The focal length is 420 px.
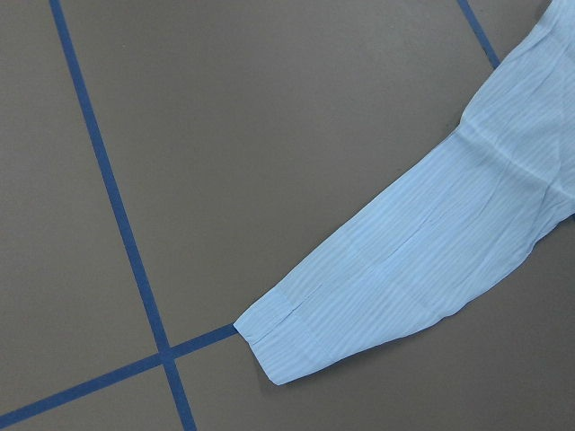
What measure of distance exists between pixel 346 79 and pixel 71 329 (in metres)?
0.339

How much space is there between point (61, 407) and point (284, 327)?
192mm

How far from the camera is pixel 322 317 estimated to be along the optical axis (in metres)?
0.358

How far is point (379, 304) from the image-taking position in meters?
0.362

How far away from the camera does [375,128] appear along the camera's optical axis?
0.404 meters

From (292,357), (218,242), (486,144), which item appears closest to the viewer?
(292,357)

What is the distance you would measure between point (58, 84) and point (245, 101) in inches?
6.99

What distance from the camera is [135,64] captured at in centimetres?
40.5

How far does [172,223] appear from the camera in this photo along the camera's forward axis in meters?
0.374

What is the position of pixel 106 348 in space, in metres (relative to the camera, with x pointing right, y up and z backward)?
(-0.152, -0.110, -0.349)

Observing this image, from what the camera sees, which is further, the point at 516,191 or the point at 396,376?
the point at 516,191

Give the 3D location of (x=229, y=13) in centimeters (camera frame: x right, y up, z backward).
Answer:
(-5.9, 20.6, -42.1)

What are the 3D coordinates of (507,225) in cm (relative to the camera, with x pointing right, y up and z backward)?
(20.3, -0.7, -38.6)

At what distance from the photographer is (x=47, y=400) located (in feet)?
1.111

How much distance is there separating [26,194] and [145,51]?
174mm

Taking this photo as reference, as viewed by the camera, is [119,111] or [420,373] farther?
[119,111]

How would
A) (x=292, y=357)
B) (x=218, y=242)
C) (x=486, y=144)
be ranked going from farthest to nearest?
(x=486, y=144) > (x=218, y=242) > (x=292, y=357)

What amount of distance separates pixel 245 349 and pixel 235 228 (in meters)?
0.105

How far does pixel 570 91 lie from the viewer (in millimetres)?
423

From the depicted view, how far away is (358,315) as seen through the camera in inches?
14.11

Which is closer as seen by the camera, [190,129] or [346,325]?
[346,325]

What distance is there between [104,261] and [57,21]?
0.806 ft

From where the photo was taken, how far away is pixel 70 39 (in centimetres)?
40.6
